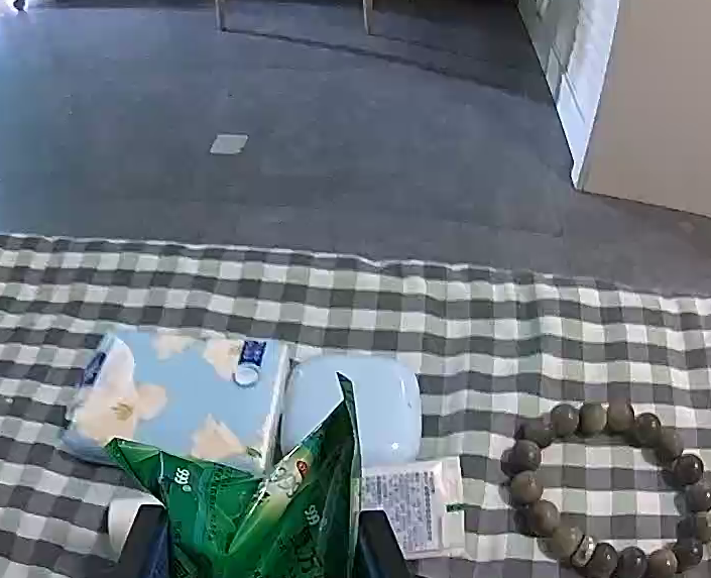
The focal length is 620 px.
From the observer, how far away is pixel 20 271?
27.8cm

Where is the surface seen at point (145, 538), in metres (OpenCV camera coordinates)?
(-0.033, 0.039, 0.089)

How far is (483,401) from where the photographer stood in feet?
0.75

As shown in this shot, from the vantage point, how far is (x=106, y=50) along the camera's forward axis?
1724mm

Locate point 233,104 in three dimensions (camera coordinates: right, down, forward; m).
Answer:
(-0.281, -0.449, 1.435)

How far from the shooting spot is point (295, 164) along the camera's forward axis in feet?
4.08

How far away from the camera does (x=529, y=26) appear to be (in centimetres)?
183.6

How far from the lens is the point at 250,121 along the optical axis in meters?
1.37

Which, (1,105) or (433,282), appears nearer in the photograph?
(433,282)

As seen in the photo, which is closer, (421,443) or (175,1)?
(421,443)

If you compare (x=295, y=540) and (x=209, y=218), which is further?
(x=209, y=218)

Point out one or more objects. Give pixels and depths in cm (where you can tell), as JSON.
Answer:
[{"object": "pale blue case", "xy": [369, 416]}, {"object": "white tube", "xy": [412, 502], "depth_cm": 19.2}, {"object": "crumpled green foil packet", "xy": [262, 576], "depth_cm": 9.5}, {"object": "blue floral tissue pack", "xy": [174, 397], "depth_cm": 20.7}, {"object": "beaded bracelet", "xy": [609, 489]}]

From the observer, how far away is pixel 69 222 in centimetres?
112.5

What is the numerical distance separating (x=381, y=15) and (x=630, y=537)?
1941 mm

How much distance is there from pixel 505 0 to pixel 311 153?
1.28m

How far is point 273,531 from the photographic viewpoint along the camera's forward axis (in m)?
0.10

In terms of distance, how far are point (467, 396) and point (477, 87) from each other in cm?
144.2

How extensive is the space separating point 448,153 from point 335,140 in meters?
0.24
